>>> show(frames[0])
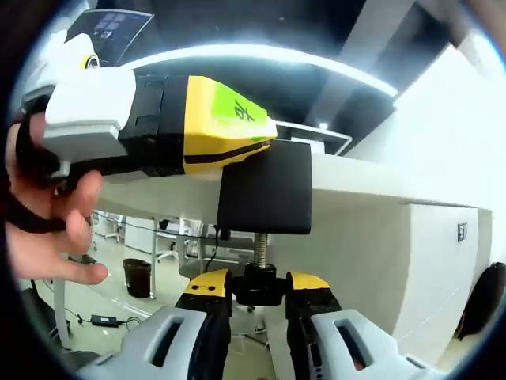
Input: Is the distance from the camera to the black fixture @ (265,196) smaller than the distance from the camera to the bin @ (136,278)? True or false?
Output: True.
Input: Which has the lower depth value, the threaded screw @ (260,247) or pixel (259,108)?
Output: Pixel (259,108).
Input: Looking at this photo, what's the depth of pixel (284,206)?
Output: Approximately 8.4 centimeters.
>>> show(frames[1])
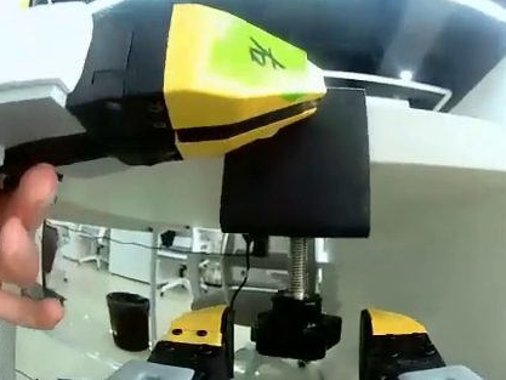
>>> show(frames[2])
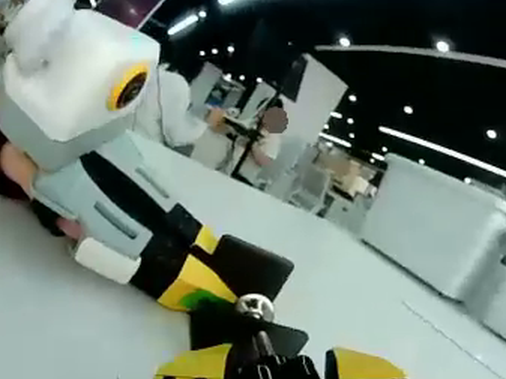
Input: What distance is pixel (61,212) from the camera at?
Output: Approximately 12.6 centimeters.
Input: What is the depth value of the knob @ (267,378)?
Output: Approximately 9.5 centimeters.
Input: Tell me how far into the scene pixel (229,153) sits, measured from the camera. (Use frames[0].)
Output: Approximately 7.3 centimeters.
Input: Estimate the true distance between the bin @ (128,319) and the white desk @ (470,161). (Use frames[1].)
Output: Approximately 147.6 centimeters.
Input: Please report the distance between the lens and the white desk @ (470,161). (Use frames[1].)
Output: Approximately 7.6 centimeters.
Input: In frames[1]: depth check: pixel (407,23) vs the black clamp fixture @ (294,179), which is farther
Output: Pixel (407,23).
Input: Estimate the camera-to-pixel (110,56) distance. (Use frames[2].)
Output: Approximately 11.5 centimeters.
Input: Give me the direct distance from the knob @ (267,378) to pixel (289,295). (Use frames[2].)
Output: Approximately 18.3 centimeters.
